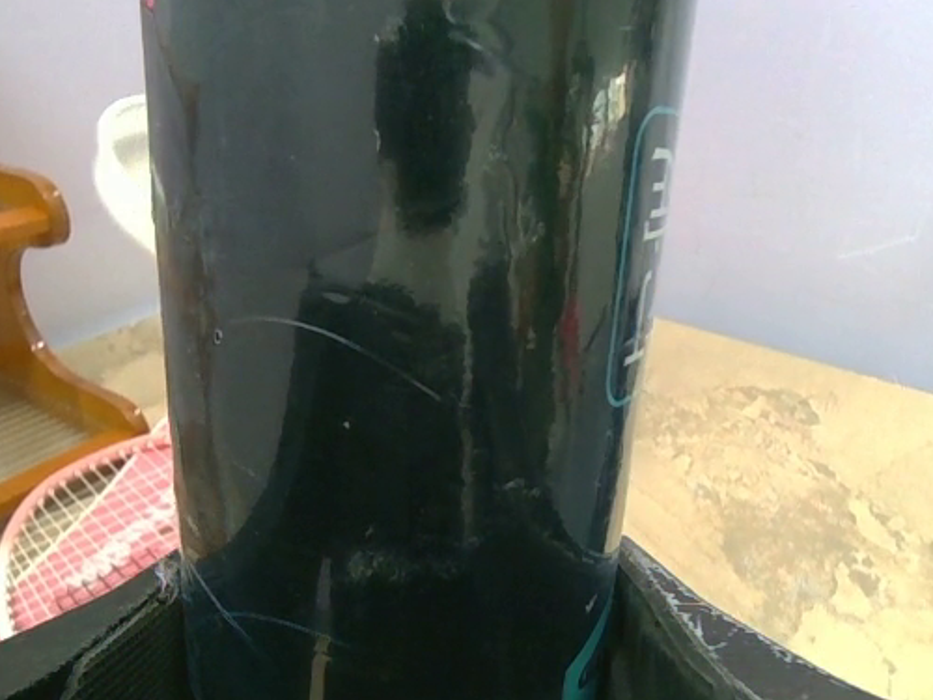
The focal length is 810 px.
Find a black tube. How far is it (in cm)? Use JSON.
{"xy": [415, 114], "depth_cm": 7.5}
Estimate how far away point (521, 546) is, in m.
0.096
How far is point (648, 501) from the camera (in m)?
0.507
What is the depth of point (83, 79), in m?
0.619
